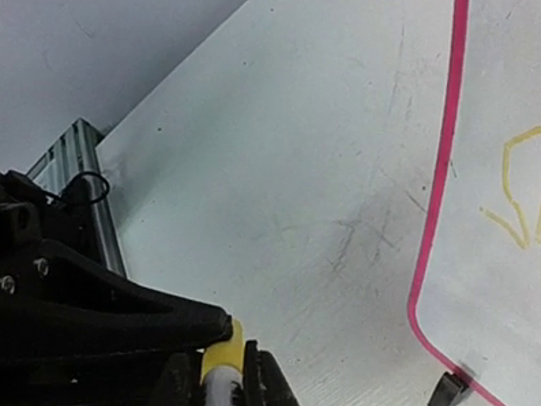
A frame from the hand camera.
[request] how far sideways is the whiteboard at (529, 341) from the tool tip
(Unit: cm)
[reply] Estimate: 13.6 centimeters right.
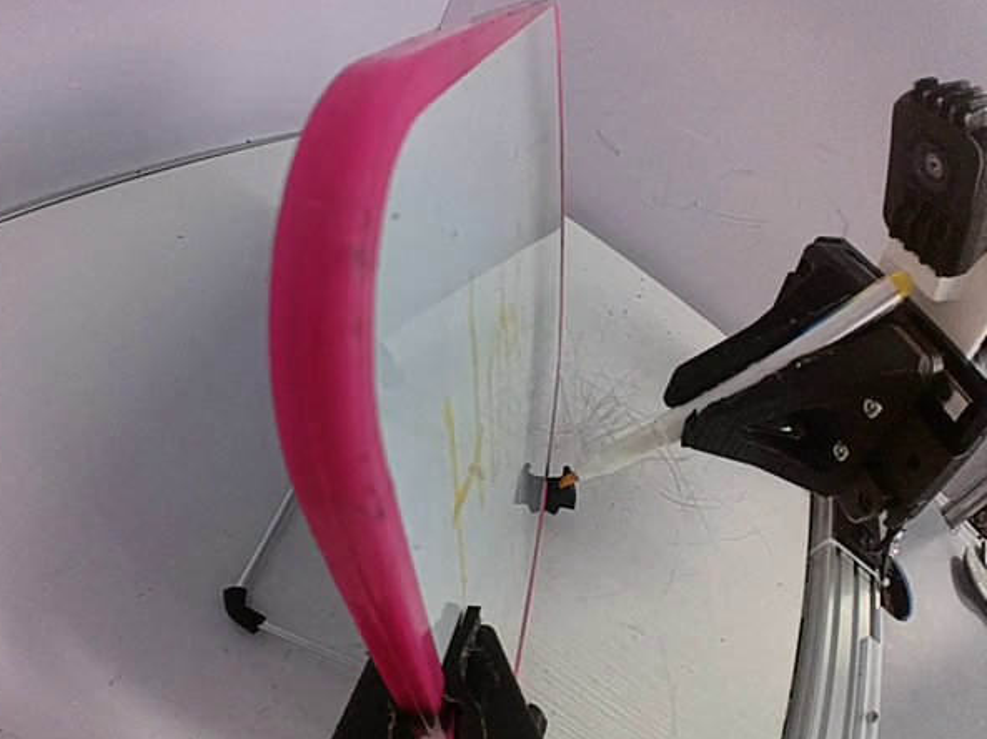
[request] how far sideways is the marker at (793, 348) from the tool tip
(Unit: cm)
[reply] Estimate: 11.0 centimeters right.
